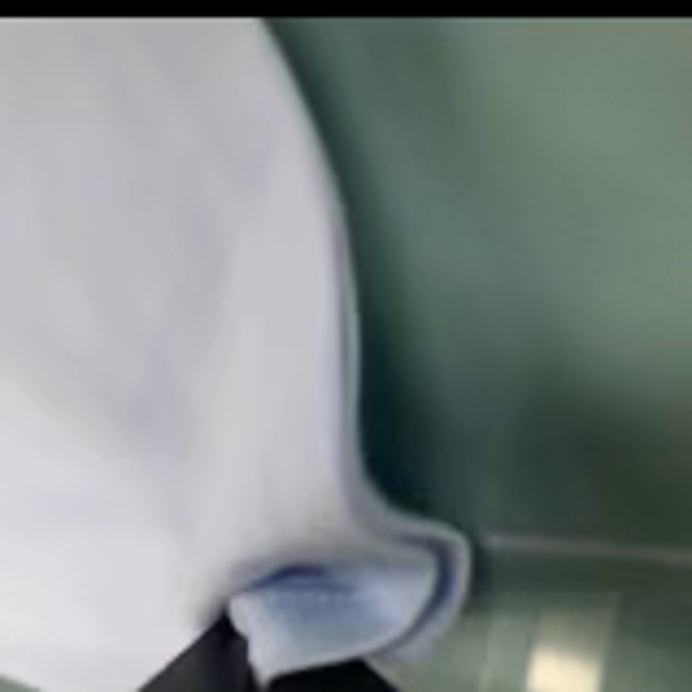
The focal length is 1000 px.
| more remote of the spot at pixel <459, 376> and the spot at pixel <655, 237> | The spot at pixel <459, 376> |
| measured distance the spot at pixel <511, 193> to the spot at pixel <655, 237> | 1.6 centimetres |
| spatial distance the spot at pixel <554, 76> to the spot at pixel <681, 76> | 1.2 centimetres |
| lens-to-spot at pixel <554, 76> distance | 10.5 centimetres |
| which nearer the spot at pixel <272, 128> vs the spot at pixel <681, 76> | The spot at pixel <681, 76> |
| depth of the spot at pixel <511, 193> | 11.5 centimetres |
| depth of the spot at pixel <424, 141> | 11.6 centimetres |
